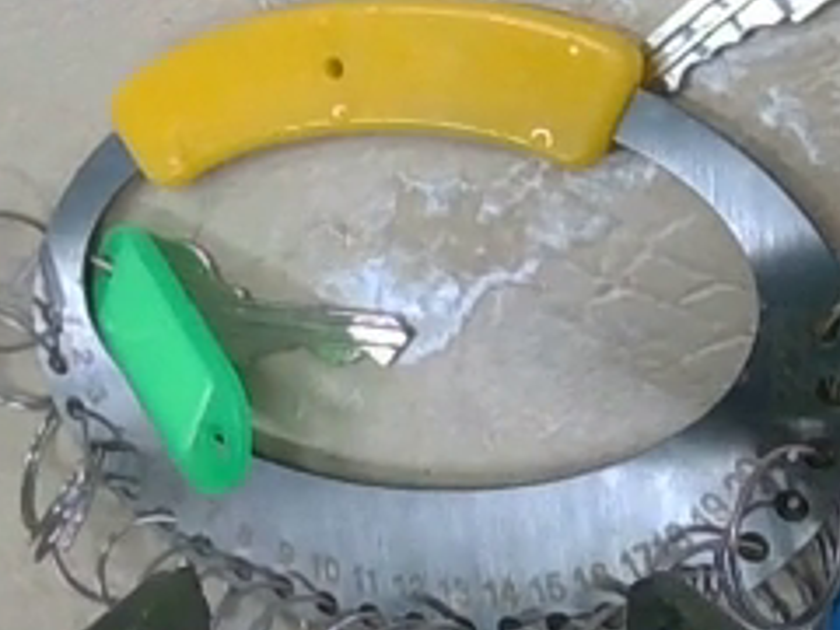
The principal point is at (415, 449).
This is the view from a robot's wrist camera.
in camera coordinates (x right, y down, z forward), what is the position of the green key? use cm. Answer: -3.9, -1.7, 20.7
